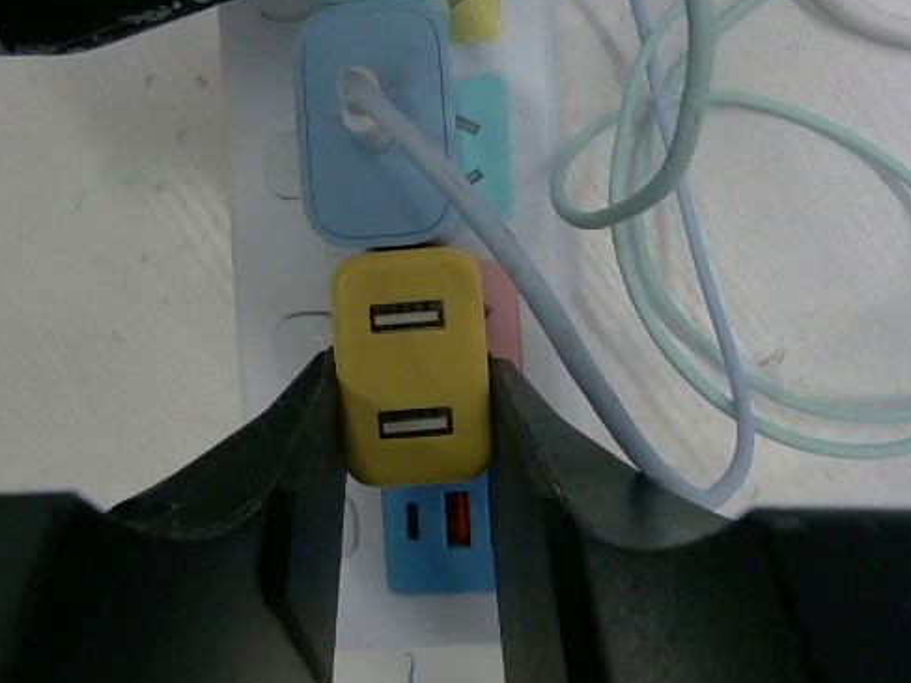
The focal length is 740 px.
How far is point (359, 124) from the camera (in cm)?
12.4
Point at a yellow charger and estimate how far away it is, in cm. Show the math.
Pixel: (407, 306)
Edges: (405, 250), (418, 483)
Size in pixels = √((418 − 405)² + (483 − 250)²) = 233 px
True size ≈ 3.9 cm
Depth = focal length × true size / size in pixels = 740 × 3.9 / 233 = 12.4 cm
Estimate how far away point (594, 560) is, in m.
0.067
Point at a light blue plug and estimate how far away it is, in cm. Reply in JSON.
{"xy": [366, 198], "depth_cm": 12.8}
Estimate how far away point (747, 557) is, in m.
0.041
